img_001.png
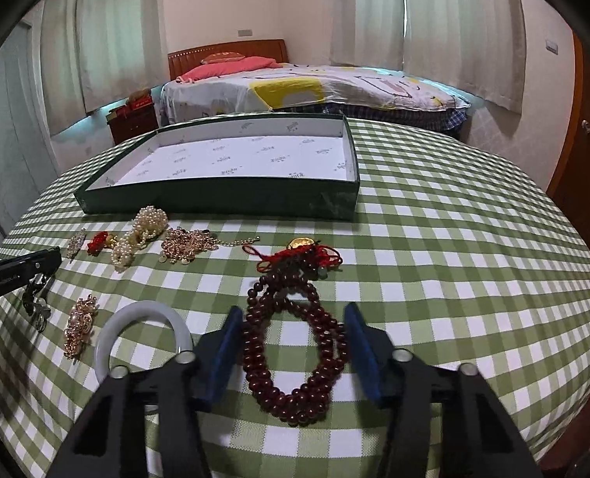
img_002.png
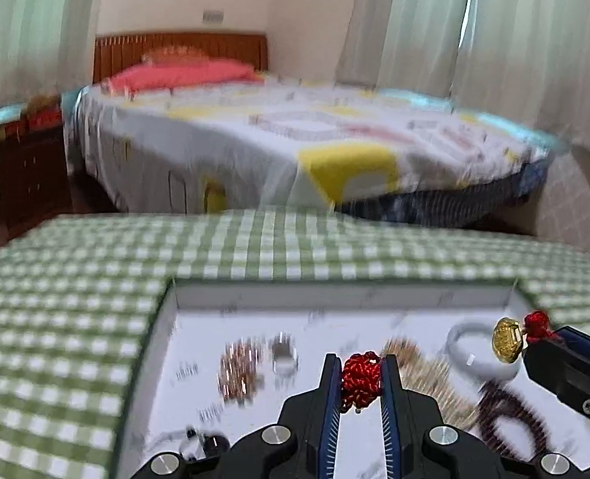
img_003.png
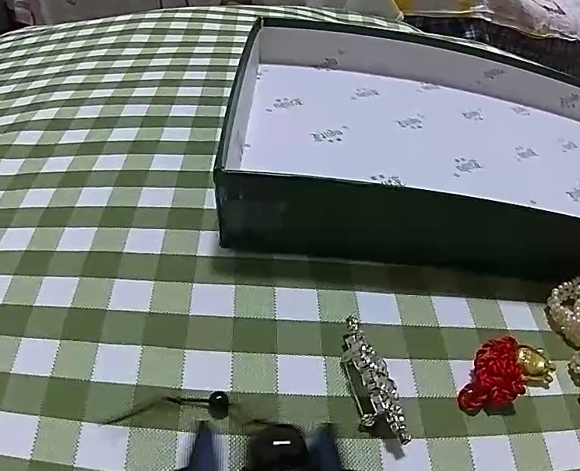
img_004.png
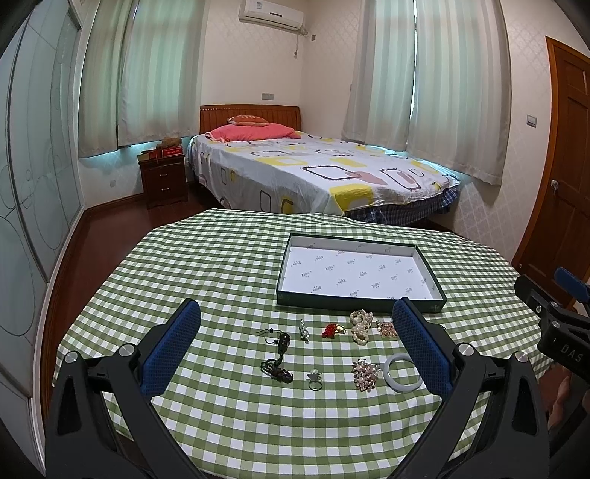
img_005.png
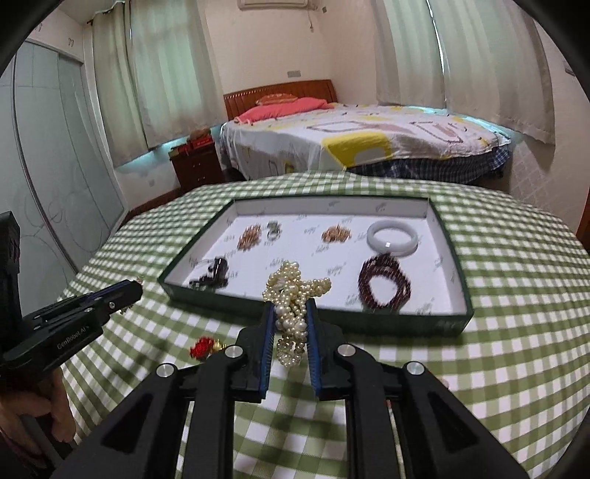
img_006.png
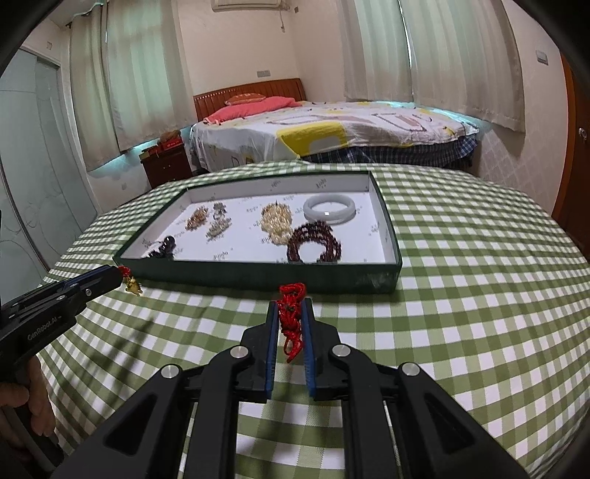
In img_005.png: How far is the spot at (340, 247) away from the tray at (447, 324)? Close to 166 mm.
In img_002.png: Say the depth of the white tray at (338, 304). The depth is 310 mm.
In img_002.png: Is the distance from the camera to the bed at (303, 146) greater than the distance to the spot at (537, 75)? no
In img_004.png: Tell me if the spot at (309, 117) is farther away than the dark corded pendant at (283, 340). yes
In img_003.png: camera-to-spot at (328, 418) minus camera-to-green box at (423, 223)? Just about -32 mm.
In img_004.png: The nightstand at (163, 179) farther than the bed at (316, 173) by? Approximately 944 mm.
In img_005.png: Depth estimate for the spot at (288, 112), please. It's roughly 1806 mm from the lens.
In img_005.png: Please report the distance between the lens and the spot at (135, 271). About 334 mm from the camera.
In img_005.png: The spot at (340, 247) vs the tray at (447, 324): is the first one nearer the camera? no
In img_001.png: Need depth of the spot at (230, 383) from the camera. Its depth is about 96 mm.
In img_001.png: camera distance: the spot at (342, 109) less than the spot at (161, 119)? yes
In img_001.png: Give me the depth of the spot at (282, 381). Roughly 98 mm from the viewpoint.
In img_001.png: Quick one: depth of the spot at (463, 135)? It's 1217 mm away.
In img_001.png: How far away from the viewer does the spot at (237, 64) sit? Approximately 1710 mm.
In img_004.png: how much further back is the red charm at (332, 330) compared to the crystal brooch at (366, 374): 72 mm, approximately.
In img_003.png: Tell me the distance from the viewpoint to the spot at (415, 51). 325 mm.
